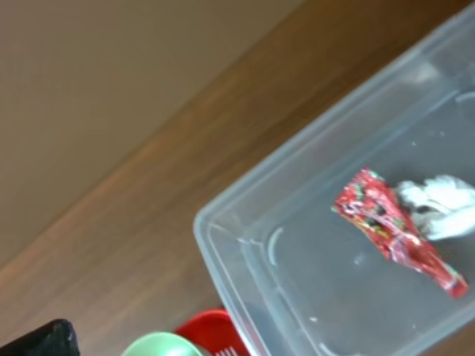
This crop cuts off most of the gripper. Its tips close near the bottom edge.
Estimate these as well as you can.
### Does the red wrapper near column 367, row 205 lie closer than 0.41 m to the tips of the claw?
yes

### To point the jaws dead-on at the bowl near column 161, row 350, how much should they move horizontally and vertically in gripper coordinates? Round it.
left by 0.12 m, then down by 0.24 m

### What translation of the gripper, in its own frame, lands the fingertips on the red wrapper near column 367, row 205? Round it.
right by 0.08 m, then down by 0.11 m, then forward by 0.28 m

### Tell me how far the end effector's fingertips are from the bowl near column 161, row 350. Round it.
roughly 0.36 m

